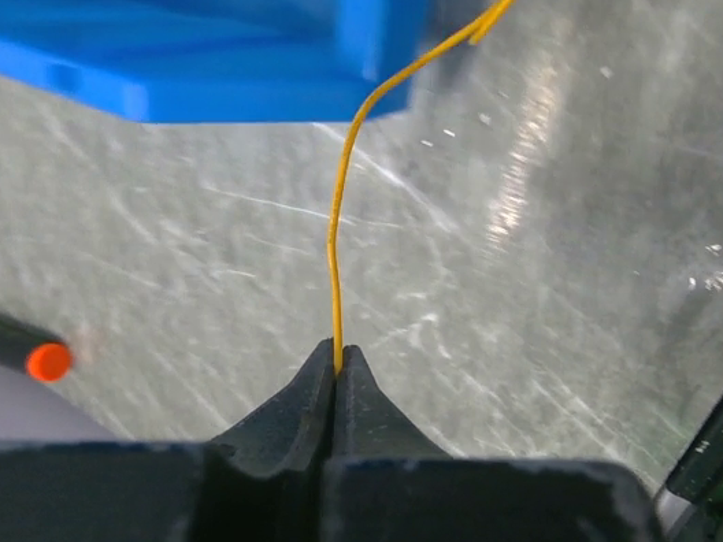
Measure how much further back the spot at pixel (126, 252) is relative to the spot at pixel (696, 14).
Answer:
200 millimetres
Figure out the depth difference between the spot at pixel (523, 397) and the closer spot at pixel (645, 101)
Answer:
67 millimetres
What depth would a depth sensor at the camera report for the spot at pixel (241, 15)?
Answer:
242 millimetres
Checking: how far is the spot at pixel (403, 375) from my camera right now?
Answer:
277 millimetres
